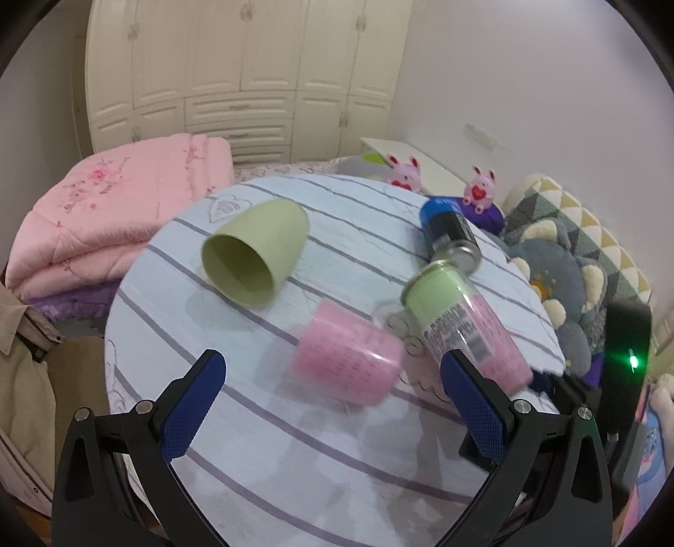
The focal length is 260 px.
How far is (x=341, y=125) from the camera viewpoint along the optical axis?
1.77m

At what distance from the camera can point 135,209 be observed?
584mm

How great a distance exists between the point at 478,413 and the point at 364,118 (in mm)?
2149

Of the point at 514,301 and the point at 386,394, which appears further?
the point at 514,301

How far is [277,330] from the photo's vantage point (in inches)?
8.60

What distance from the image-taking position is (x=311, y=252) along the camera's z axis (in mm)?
297

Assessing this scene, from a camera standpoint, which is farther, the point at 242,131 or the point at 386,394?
the point at 242,131

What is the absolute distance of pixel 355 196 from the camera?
15.96 inches

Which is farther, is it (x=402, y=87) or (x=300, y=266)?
(x=402, y=87)

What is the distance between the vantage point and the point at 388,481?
0.14 meters

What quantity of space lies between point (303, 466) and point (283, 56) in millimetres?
1970

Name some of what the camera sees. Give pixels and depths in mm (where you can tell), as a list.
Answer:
- wardrobe (235, 75): 1244 mm
- pink quilt (114, 215): 534 mm
- pink cup (350, 354): 155 mm
- striped tablecloth (295, 463): 141 mm
- light green cup (258, 252)

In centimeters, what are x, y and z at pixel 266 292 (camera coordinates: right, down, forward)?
(-6.1, 1.4, 23.6)

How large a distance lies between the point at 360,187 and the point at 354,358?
1.148ft

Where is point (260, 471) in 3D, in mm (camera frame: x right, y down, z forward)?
(-48, 130, 132)

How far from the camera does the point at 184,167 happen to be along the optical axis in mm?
825

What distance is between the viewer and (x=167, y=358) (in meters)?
0.18

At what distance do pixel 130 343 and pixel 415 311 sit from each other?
260mm
